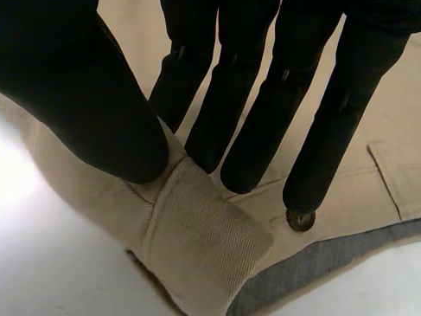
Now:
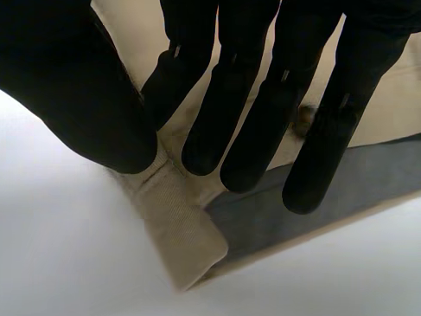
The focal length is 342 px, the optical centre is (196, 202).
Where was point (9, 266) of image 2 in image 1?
out of view
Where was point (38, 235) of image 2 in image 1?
out of view
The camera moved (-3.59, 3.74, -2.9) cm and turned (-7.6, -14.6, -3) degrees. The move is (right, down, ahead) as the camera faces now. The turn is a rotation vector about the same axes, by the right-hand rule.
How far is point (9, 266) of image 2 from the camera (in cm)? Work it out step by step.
Same point in image 1: out of view, so can't triangulate
Depth by eye ≈ 20.0 cm
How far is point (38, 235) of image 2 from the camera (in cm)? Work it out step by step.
Same point in image 1: out of view, so can't triangulate
Depth by eye ≈ 20.2 cm
